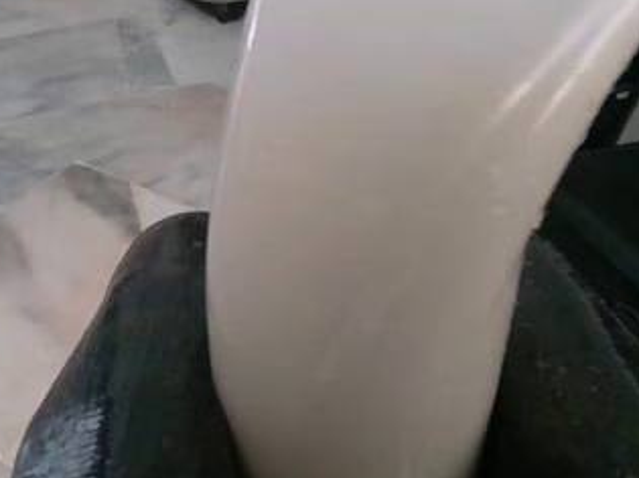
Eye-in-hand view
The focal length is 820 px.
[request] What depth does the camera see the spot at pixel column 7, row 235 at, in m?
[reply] Looks like 1.096 meters.
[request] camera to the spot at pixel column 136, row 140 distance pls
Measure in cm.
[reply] Around 127.6 centimeters.
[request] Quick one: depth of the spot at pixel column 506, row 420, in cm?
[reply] I'd estimate 6.3 centimeters.
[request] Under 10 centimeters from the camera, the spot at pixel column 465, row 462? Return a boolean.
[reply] True
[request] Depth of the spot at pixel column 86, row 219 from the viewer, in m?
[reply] I'd say 1.132 meters.
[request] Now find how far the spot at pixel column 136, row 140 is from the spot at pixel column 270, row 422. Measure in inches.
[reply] About 49.6 inches, straight-line.
